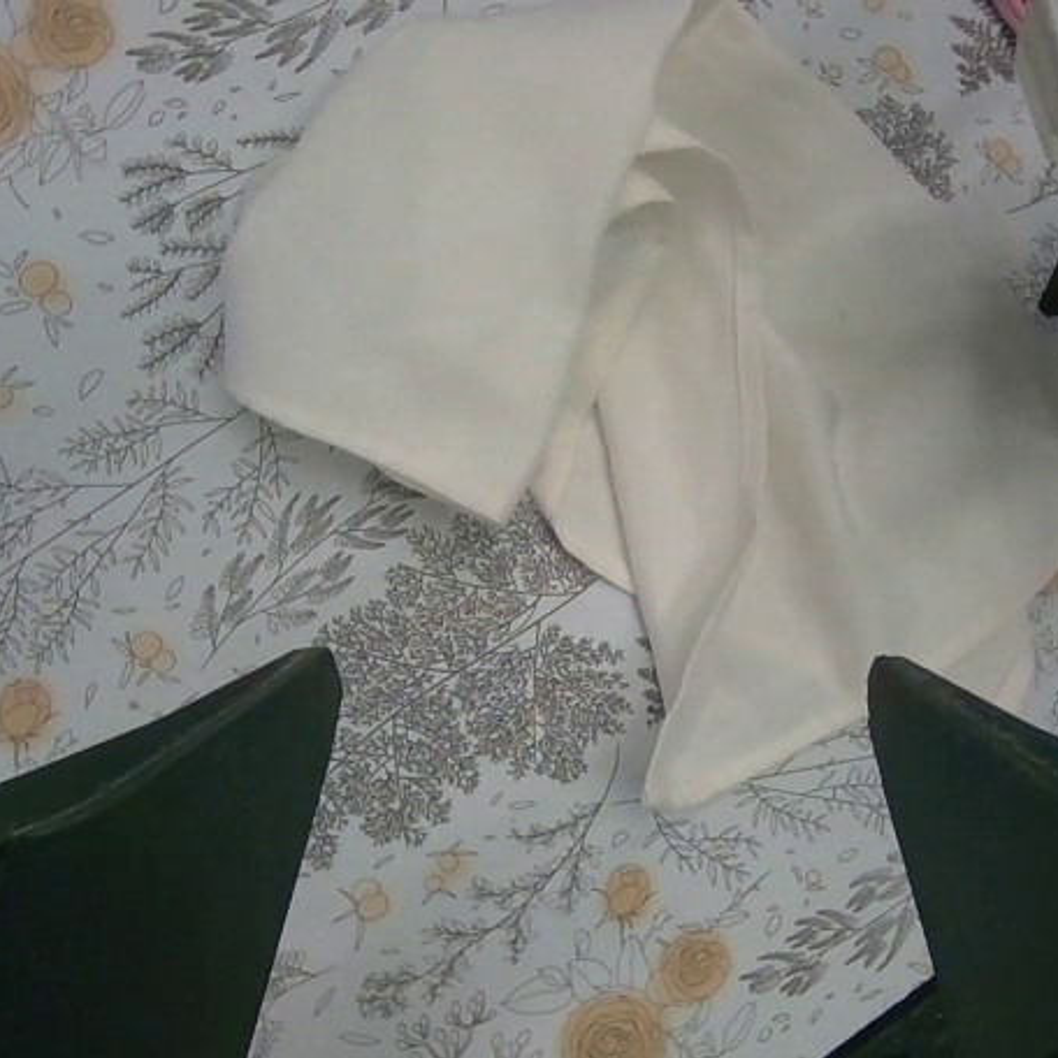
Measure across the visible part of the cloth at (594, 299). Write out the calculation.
Physical size ≈ 33.2 cm
Edge pixels: (357, 66), (1004, 702)
Size in pixels = √((1004 − 357)² + (702 − 66)²) = 907 px
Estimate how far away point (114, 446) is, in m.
0.31
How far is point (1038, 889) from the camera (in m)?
0.09
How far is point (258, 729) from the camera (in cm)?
11.8
